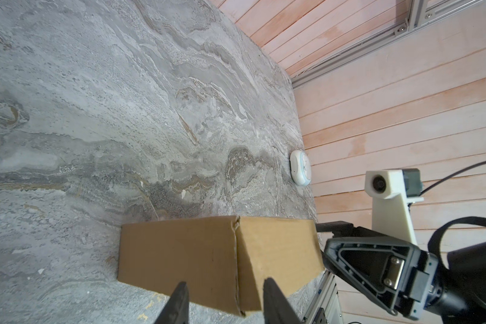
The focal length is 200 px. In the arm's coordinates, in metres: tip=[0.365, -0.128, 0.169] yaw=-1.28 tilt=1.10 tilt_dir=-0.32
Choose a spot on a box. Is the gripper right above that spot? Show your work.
Box: pixel (223, 254)
Spot straight below the gripper: (97, 274)
Offset right in the picture: about 0.016 m
Offset up in the picture: about 0.016 m
Picture right, in the arm's axes = (cos(yaw), sin(yaw)) = (cos(-1.28), sin(-1.28)) = (0.287, -0.958)
Picture up, in the arm's axes = (-sin(yaw), cos(yaw)) = (0.958, 0.287)
Move = offset right * picture right + offset up * picture up = 0.016 * (0.287, -0.958) + 0.016 * (0.958, 0.287) = (0.020, -0.011) m
Goal = tip + move = (0.365, -0.128) + (0.020, -0.011) = (0.385, -0.139) m
Distance to move = sqrt(0.020^2 + (-0.011)^2) = 0.023 m
Lined up (within 0.02 m)? 0.023 >= 0.02, so no
